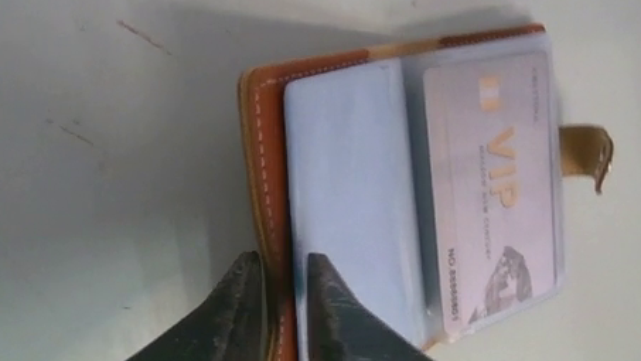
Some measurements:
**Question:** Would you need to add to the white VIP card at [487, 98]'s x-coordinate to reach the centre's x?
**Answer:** no

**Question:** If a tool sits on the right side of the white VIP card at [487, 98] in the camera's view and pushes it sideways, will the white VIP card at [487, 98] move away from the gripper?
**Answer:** no

